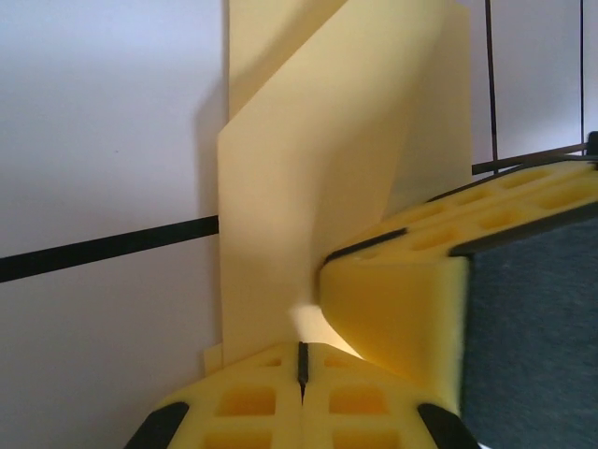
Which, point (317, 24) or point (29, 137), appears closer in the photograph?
point (29, 137)

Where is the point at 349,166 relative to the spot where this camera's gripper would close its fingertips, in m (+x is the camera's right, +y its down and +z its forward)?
(0.013, -0.051, 0.009)

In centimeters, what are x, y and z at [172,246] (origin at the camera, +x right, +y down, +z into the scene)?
(-2.6, 0.4, 7.6)

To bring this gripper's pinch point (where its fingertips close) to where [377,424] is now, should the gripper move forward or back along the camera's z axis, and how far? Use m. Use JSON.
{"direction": "back", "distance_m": 0.036}

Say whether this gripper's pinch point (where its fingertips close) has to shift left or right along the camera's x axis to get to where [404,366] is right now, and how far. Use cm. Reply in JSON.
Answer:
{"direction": "right", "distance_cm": 2.0}

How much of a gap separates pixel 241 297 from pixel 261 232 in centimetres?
1.6

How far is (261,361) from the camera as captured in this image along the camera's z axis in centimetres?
8.0

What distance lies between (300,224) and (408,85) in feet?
0.20

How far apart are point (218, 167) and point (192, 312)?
0.03 metres

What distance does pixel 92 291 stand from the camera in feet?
0.22

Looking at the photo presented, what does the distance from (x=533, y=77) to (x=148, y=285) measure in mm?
185

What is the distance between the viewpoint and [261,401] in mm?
72

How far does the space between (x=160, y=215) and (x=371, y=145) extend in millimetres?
63

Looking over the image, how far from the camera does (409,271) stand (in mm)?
70

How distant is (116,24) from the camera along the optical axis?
68 mm

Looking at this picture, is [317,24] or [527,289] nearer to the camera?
[527,289]

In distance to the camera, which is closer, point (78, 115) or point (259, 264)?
point (78, 115)

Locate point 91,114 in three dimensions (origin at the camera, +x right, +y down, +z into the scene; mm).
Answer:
(-37, -20, 66)

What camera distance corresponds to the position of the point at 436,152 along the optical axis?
127mm

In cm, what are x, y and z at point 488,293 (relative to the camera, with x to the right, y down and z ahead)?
(3.2, 1.1, 6.2)

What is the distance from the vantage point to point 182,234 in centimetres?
7.7

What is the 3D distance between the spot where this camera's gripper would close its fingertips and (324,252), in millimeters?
28

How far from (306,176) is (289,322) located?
0.04m

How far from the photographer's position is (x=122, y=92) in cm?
6.9

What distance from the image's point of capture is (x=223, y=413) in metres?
0.07
